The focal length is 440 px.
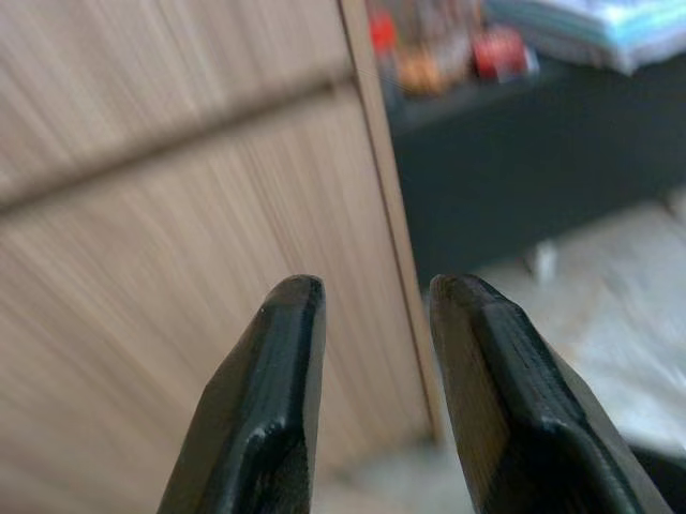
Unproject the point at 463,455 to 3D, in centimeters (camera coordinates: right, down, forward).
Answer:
(2.2, 3.6, 8.0)

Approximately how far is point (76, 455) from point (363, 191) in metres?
0.43

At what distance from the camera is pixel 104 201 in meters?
0.32

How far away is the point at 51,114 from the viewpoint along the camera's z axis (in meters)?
0.27

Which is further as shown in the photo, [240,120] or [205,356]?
[205,356]

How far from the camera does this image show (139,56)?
267 millimetres

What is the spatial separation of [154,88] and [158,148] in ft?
0.14

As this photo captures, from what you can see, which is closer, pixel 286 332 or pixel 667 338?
pixel 286 332

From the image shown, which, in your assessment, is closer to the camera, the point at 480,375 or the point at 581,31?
the point at 480,375

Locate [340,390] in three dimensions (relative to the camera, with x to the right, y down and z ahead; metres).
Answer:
(-0.006, 0.171, 0.560)

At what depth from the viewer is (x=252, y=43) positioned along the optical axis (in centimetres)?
28.2

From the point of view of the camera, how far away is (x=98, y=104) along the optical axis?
10.86 inches

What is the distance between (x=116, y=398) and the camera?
444 millimetres

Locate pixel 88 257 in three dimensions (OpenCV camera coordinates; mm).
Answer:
(-200, 0, 340)

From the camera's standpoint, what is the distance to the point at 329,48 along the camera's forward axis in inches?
11.79

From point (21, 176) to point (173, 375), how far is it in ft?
0.79

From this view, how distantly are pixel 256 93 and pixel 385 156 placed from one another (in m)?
0.12

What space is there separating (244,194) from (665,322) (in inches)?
35.55

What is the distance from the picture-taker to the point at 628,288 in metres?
0.93

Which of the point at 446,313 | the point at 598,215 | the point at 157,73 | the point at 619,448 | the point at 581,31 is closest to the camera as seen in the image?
the point at 619,448

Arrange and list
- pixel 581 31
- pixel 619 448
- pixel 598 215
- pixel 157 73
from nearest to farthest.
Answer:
pixel 619 448
pixel 157 73
pixel 581 31
pixel 598 215

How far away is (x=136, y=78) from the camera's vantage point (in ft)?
0.90

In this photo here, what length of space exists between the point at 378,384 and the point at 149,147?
413 mm
